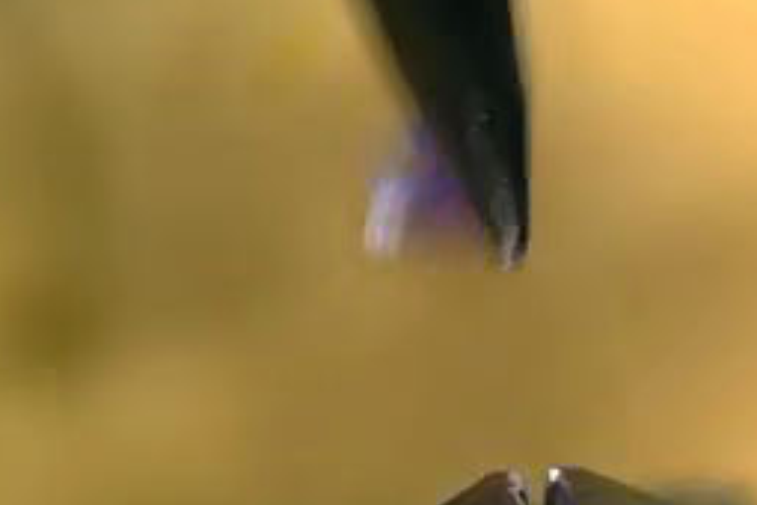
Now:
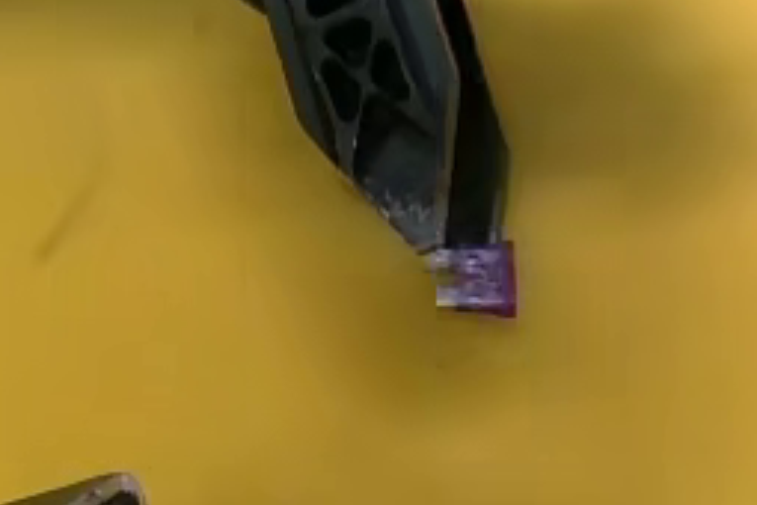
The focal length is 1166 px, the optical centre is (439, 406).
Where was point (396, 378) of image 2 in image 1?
[327, 328]
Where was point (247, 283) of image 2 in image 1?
[127, 232]
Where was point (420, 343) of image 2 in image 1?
[356, 275]
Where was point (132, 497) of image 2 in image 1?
on the gripper
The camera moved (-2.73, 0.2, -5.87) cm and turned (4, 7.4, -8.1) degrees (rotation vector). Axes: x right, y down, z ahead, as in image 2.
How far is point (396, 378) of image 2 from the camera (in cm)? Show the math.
In image 1: (327, 328)
Lens distortion: small
Without the rotation = (327, 328) rotated by (-4, -7.4, 8.1) degrees = (180, 383)
Disparity in x = 180 - 396 = -216 px
Pixels from centre = 180 - 439 = -259 px
Depth = (focal length × move right - pixels from centre × move ahead) / disparity = (1166 × (-2.73) - (-259) × (-5.87)) / (-216) = (-3183.18 - 1520.33) / (-216) = -4703.51 / (-216) = 21.8 cm
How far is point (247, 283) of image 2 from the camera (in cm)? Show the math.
In image 1: (127, 232)
Lens distortion: small
Without the rotation = (127, 232) rotated by (-4, -7.4, 8.1) degrees = (-13, 254)
Disparity in x = -13 - 247 = -260 px
Pixels from centre = -13 - 439 = -452 px
Depth = (focal length × move right - pixels from centre × move ahead) / disparity = (1166 × (-2.73) - (-452) × (-5.87)) / (-260) = (-3183.18 - 2653.24) / (-260) = -5836.42 / (-260) = 22.4 cm
